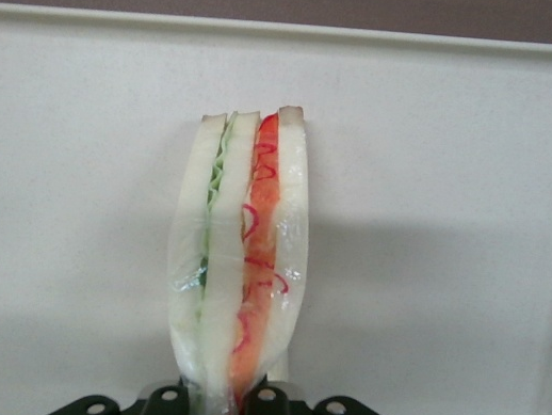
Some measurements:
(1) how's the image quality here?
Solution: a bit soft and grainy, with dull lighting
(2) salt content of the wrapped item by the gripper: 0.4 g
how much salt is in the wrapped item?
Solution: 0.4 g
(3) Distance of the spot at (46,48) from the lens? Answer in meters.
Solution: Roughly 0.197 m
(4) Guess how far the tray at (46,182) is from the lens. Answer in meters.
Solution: Roughly 0.205 m
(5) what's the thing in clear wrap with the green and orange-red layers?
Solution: it's a sandwich with white bread.
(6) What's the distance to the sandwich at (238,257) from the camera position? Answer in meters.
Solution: Roughly 0.131 m
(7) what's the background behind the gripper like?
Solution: it's a plain white surface with a raised rim along the top.
